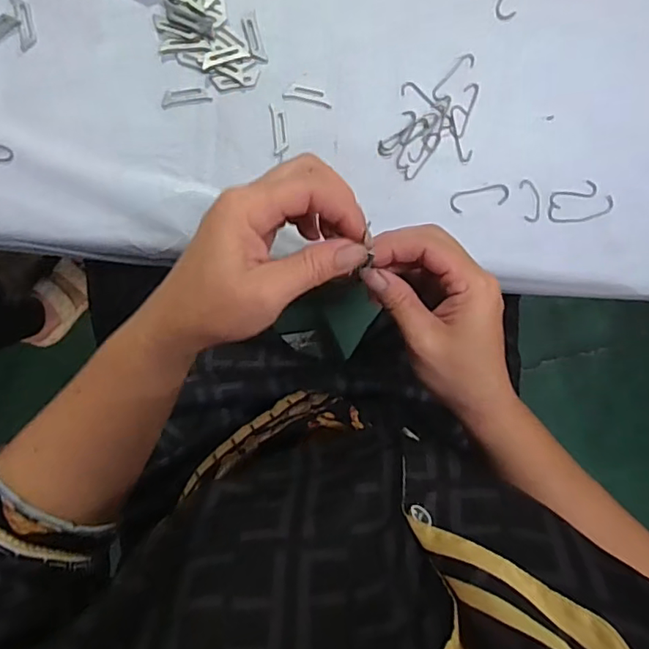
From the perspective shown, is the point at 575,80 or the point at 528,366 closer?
the point at 575,80

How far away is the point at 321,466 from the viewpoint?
0.34 metres

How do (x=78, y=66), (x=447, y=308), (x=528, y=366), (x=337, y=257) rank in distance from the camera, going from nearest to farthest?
(x=337, y=257), (x=447, y=308), (x=78, y=66), (x=528, y=366)

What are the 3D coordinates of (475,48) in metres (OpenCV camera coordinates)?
(0.112, -0.205, 0.402)

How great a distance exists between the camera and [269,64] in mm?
393

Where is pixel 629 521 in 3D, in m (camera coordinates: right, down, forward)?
(0.192, 0.124, 0.341)

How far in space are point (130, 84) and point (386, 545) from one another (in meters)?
0.35

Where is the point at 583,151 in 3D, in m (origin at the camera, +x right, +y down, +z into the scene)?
(0.201, -0.134, 0.421)

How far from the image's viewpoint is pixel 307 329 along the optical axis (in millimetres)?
1079

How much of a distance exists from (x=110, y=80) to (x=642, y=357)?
1.41m

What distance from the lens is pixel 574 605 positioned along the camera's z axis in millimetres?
215

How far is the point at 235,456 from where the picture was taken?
420 millimetres

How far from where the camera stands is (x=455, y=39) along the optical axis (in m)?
0.40

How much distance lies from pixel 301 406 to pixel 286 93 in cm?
24.1

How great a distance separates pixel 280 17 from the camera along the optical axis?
0.39m

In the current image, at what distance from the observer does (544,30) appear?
40.5 cm

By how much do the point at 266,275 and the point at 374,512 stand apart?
0.470 ft

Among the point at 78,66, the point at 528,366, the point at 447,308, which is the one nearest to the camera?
the point at 447,308

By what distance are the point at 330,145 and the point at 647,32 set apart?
0.25 metres

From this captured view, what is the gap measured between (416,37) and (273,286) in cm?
25.1

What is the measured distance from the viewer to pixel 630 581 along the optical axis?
9.51 inches

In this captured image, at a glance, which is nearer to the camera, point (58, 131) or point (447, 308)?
point (447, 308)

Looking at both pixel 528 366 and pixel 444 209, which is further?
pixel 528 366
